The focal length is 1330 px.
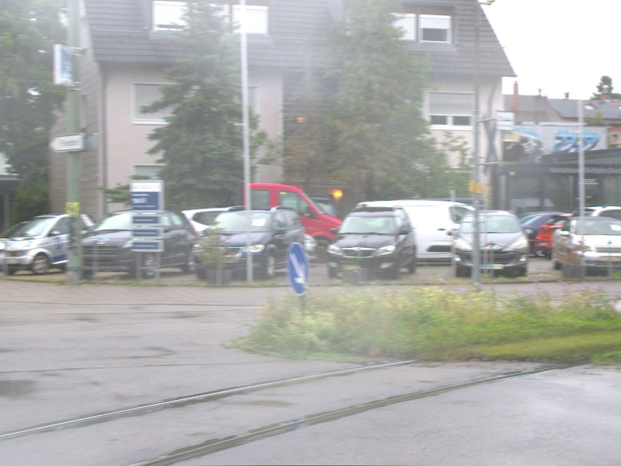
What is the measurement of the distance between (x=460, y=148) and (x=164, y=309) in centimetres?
2810

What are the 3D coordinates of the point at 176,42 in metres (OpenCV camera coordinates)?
(-4.77, -6.74, 47.34)

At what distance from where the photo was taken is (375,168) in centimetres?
4598

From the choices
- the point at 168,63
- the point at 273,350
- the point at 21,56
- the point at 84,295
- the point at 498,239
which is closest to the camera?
the point at 273,350

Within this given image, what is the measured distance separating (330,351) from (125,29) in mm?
34785

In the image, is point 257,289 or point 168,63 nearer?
point 257,289

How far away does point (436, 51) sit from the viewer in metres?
50.9

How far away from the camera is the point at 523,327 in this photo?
51.4 feet

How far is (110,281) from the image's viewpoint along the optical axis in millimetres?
28105

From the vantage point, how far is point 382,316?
14.8 m

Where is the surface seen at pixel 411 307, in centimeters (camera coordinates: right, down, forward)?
(116, 85, 1528)

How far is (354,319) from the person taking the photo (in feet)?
47.9

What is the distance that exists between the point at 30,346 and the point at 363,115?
3255 cm

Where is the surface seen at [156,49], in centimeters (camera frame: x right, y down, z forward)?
(-544, -646, 4699)

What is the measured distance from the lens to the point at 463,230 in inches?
1160

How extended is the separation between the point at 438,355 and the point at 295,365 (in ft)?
4.90

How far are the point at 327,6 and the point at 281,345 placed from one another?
38.0 meters

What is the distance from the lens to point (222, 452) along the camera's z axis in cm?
848

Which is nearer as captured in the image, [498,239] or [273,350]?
[273,350]

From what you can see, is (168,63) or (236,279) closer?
(236,279)

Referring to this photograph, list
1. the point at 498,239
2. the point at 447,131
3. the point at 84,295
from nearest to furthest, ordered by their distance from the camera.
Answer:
the point at 84,295, the point at 498,239, the point at 447,131

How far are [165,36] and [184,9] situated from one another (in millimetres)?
1283

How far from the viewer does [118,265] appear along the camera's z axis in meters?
29.9
